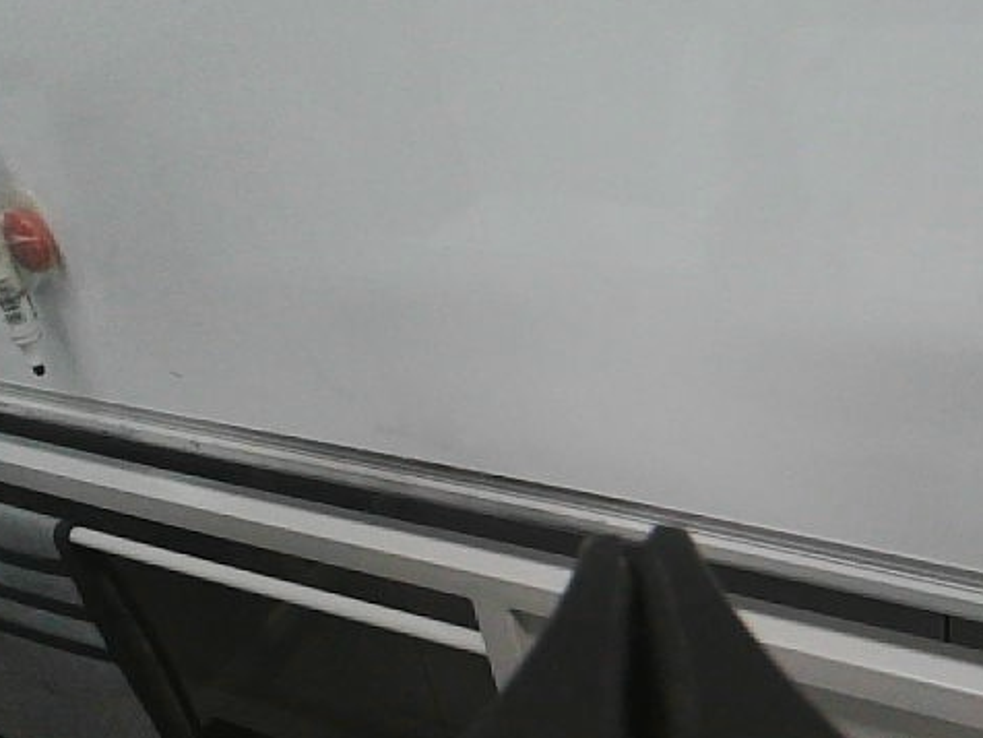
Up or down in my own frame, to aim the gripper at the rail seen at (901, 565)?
down

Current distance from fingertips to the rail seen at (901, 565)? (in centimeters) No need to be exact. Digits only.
25

